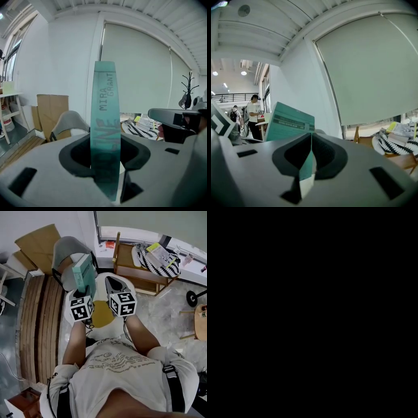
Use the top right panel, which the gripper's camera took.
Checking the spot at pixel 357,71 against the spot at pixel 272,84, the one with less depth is the spot at pixel 357,71.
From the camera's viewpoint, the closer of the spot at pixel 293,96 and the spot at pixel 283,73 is the spot at pixel 293,96.
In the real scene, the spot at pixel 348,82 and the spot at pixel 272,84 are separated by 2.63 m, point to point.
